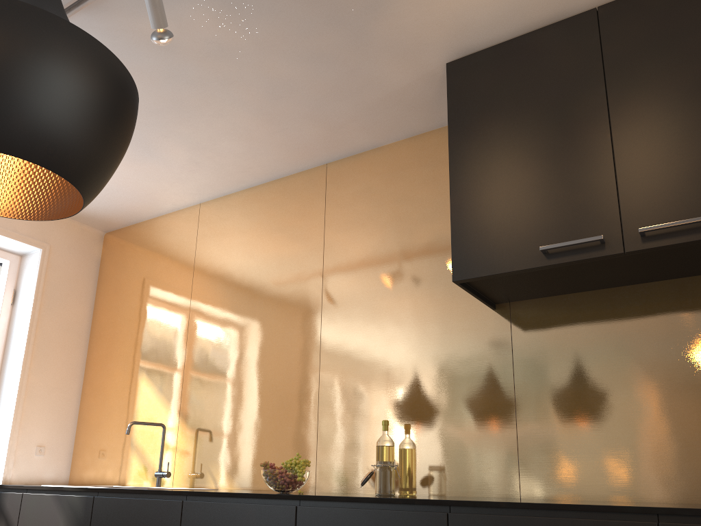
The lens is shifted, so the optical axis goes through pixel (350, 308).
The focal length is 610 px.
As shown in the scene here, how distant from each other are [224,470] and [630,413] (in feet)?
7.22

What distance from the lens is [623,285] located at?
2.54 metres

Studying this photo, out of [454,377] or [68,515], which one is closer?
[454,377]

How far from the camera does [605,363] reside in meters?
2.52

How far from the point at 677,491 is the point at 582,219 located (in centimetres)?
108

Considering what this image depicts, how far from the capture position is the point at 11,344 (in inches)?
166

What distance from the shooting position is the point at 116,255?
461cm

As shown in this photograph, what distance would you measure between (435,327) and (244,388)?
1250 millimetres

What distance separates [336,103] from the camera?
308 cm

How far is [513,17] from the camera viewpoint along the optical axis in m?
2.49

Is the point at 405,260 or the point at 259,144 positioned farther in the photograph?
the point at 259,144

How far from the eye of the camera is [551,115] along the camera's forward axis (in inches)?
94.7

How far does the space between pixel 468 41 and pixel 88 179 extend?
2.07 metres

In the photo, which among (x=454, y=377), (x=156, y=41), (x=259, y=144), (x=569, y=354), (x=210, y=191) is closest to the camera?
(x=156, y=41)

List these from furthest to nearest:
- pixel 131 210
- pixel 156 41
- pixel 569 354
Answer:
pixel 131 210 → pixel 569 354 → pixel 156 41

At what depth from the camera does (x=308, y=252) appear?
140 inches

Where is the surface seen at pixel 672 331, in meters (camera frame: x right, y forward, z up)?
(1.28, 2.41, -0.09)

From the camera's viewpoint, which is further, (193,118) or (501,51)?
(193,118)

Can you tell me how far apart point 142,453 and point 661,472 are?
9.89 feet

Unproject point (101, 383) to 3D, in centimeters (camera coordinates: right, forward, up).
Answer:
(-178, 432, -54)

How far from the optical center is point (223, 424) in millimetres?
3590

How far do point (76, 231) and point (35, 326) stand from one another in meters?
0.81

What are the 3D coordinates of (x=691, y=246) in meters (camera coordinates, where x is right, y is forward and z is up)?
(1.19, 2.12, 0.22)
